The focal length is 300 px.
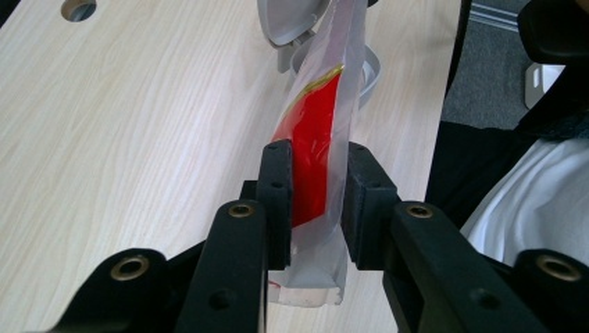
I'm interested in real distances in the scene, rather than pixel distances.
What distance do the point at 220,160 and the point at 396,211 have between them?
30.3 cm

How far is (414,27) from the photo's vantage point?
0.412m

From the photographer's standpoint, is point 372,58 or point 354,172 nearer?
point 354,172

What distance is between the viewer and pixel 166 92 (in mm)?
383

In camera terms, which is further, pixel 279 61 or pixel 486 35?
pixel 486 35

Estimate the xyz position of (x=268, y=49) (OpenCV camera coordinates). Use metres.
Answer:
(-0.034, -0.157, 0.402)

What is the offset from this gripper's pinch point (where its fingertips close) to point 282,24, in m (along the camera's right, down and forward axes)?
(-0.020, -0.130, 0.145)

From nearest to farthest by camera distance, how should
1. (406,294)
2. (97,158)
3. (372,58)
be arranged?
(406,294), (372,58), (97,158)

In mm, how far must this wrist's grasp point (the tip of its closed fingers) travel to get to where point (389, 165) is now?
263

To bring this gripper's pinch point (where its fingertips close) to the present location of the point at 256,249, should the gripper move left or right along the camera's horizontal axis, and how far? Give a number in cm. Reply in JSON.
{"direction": "left", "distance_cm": 1.8}

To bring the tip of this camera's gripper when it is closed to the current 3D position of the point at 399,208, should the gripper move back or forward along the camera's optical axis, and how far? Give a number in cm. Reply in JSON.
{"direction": "back", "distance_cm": 3.5}

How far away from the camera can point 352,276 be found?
321mm

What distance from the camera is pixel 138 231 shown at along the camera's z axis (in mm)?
333

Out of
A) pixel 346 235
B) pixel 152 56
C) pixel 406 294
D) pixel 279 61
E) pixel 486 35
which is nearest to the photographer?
pixel 406 294

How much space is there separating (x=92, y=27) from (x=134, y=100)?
0.136 meters

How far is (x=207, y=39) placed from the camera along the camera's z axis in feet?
1.335

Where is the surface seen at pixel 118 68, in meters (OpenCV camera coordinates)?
(-0.230, -0.129, 0.393)

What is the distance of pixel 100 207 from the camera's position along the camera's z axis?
0.341m

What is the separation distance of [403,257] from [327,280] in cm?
4.5

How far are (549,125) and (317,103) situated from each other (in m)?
0.504

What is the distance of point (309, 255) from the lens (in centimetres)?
10.6

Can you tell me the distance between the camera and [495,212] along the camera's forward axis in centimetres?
36.5

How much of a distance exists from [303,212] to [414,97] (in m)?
0.332

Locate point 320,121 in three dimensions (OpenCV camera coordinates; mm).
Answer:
(9, -15, 100)

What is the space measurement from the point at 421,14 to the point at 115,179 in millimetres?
453

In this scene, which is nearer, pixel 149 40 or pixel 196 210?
pixel 196 210

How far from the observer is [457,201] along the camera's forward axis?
16.00 inches
